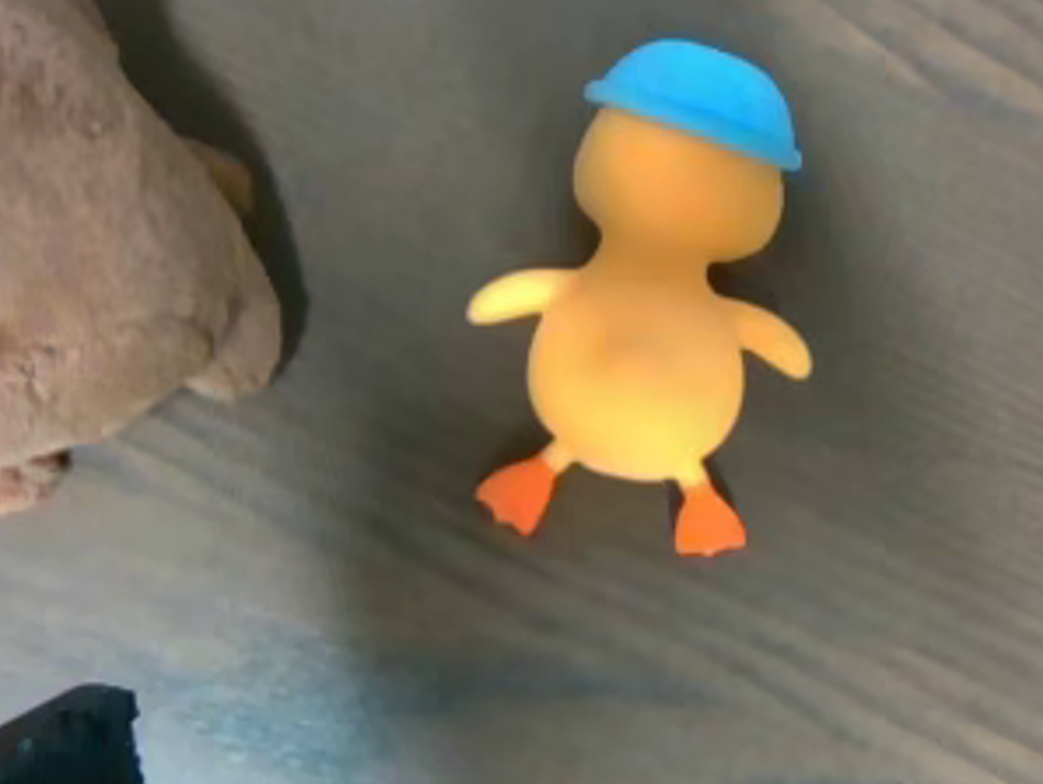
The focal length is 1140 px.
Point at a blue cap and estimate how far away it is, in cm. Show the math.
Position in the image: (680, 82)
Edge pixels: (621, 64), (789, 123)
Span in pixels = sqrt((789 - 621)^2 + (123 - 64)^2) = 178 px
True span: about 4.1 cm
Distance from the camera = focal length * true span / span in pixels = 1140 * 4.1 / 178 = 26.3 cm
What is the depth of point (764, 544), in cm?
28.3
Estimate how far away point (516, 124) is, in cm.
29.9
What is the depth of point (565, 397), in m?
0.247
